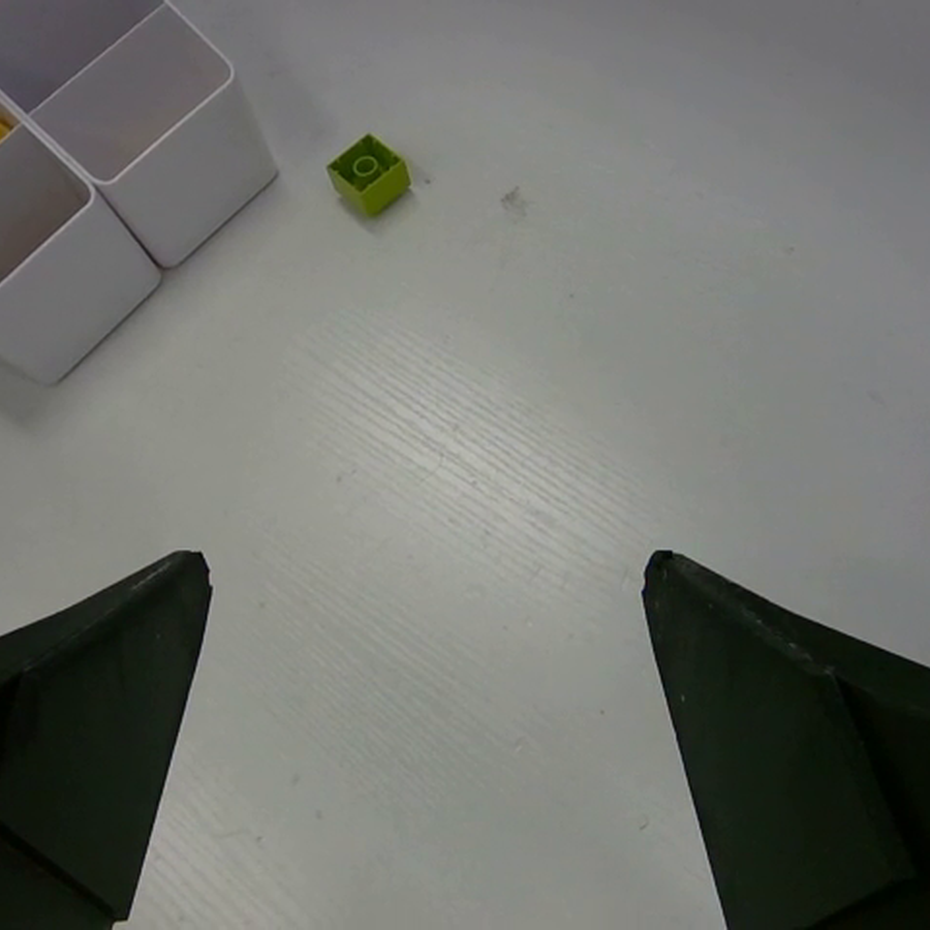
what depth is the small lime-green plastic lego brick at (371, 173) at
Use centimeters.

40.6

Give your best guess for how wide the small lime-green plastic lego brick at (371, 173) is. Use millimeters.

37

